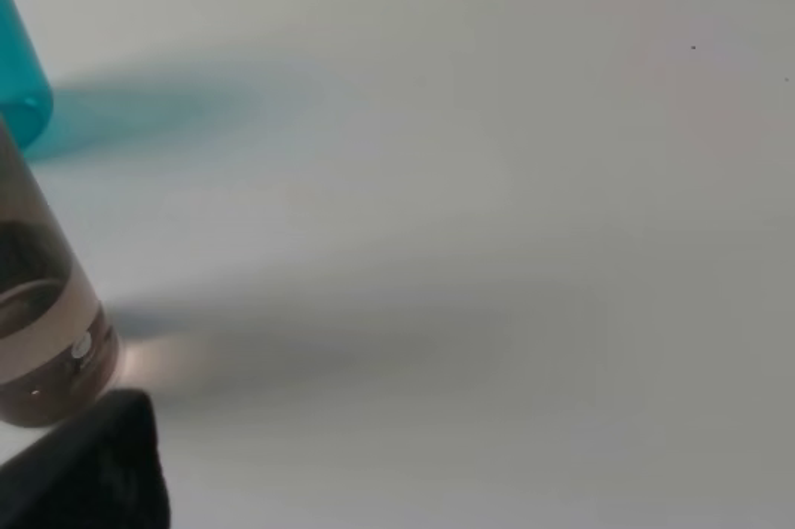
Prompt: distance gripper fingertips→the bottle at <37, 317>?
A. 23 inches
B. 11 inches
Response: B.

